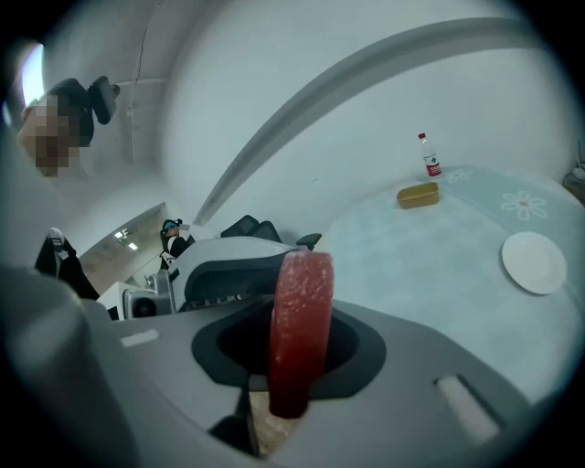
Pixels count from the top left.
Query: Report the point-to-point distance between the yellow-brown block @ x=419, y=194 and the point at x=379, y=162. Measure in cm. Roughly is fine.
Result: Around 42 cm
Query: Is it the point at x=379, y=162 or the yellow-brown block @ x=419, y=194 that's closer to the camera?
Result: The yellow-brown block @ x=419, y=194
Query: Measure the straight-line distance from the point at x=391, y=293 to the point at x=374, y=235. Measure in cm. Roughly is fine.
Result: Around 26 cm
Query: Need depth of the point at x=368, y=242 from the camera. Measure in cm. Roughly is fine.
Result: Around 45 cm
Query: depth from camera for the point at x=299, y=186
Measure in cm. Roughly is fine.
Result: Around 111 cm
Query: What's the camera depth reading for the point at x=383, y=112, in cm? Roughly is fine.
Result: Around 58 cm
